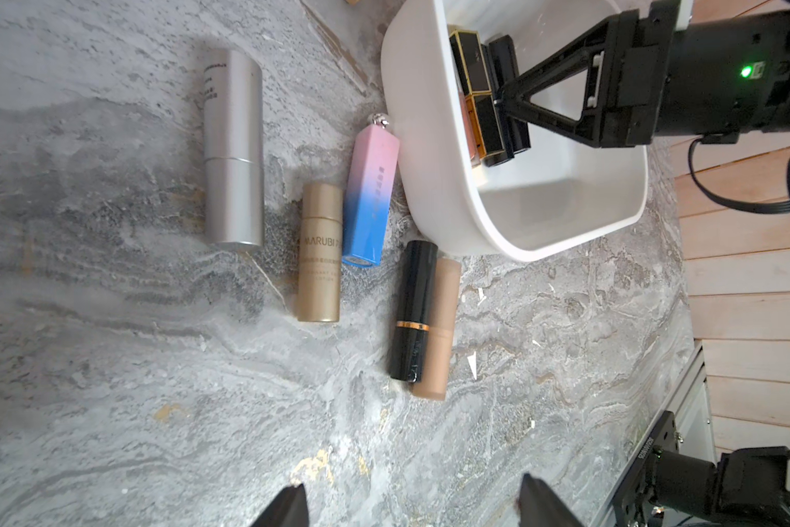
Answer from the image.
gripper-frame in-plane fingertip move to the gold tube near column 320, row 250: left by 4 centimeters and up by 3 centimeters
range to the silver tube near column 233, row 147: 14 centimeters
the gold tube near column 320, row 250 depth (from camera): 16 centimeters
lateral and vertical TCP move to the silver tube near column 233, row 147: left by 7 centimeters and up by 8 centimeters
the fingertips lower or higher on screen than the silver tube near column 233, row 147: lower
